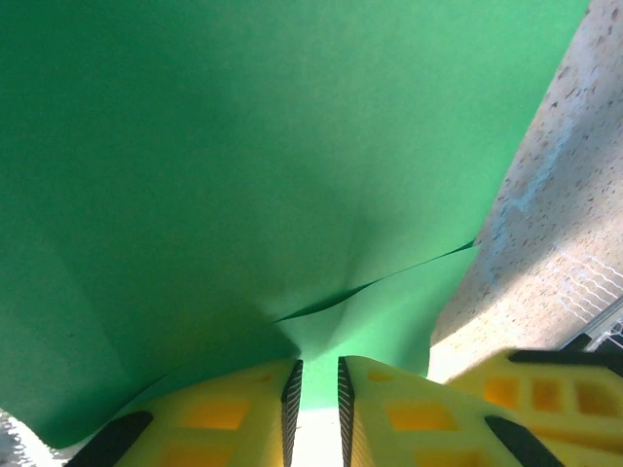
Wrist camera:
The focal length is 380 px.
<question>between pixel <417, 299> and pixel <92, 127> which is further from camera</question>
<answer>pixel <417, 299></answer>
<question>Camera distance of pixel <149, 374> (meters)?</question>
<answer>0.065</answer>
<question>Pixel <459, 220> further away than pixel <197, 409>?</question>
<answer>Yes</answer>
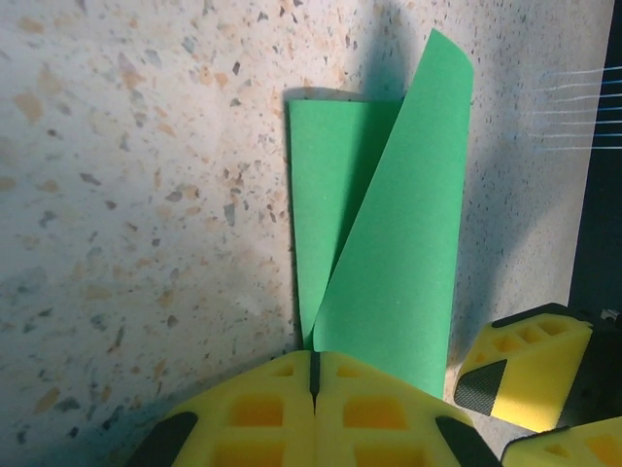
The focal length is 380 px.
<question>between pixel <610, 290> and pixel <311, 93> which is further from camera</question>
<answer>pixel <610, 290></answer>
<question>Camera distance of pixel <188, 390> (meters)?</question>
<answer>0.073</answer>
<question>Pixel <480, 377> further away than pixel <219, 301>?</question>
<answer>Yes</answer>
